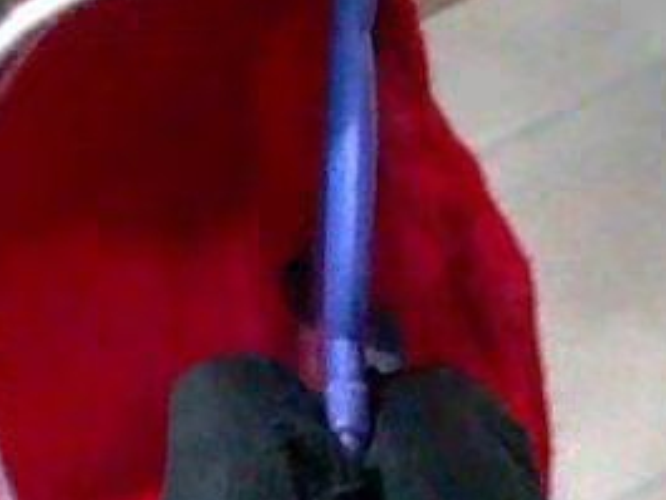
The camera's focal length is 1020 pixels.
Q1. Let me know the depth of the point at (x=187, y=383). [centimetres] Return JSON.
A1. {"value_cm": 8.7}

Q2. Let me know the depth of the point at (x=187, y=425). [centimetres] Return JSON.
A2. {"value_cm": 8.0}

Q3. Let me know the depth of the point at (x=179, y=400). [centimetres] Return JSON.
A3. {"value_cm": 8.5}

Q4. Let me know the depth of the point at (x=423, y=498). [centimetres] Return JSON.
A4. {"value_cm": 7.1}

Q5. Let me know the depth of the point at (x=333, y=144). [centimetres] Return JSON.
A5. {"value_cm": 9.4}

